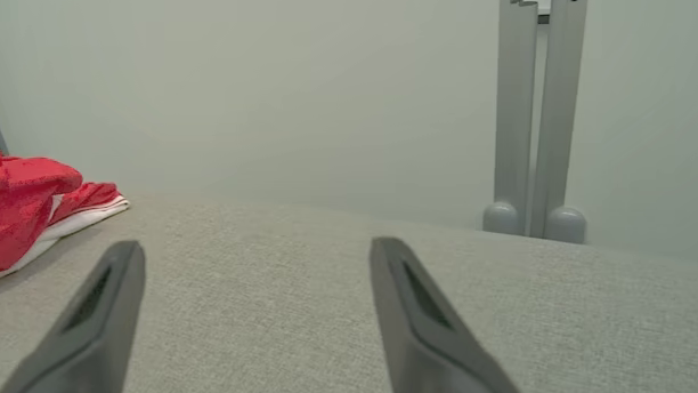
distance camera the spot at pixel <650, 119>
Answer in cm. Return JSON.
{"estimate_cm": 61.6}
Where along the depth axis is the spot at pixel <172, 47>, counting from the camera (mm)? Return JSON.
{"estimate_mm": 805}
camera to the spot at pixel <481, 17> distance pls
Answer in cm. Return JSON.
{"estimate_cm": 63.5}
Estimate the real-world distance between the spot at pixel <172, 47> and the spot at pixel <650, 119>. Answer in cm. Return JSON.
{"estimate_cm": 59.7}
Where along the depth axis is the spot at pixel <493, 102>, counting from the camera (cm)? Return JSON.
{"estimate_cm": 66.7}
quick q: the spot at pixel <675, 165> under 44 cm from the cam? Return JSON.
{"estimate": false}
